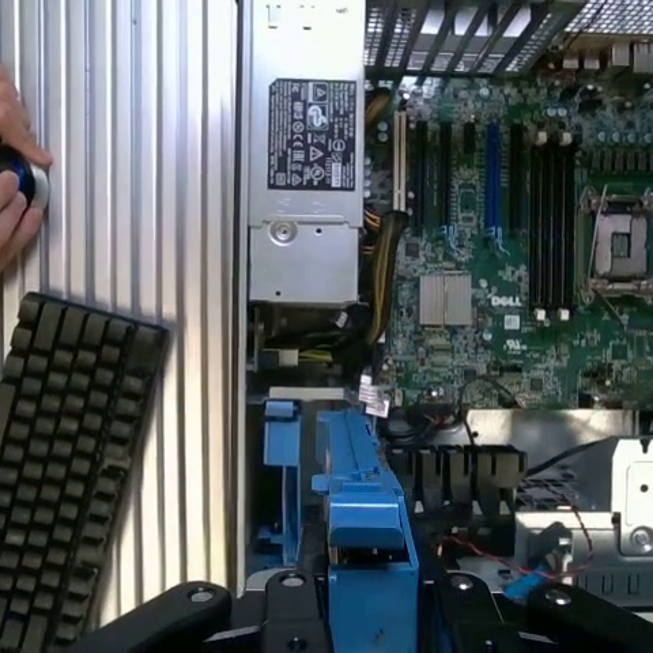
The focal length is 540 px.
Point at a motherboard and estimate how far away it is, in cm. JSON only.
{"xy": [542, 233], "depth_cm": 46.0}
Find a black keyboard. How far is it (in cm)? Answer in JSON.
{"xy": [44, 464], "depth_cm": 43.6}
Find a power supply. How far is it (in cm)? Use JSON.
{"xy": [306, 151], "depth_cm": 30.8}
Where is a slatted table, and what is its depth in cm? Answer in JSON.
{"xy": [159, 162], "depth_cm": 46.7}
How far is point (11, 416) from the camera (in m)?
0.437
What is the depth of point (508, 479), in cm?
39.4
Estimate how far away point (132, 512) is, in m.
0.471
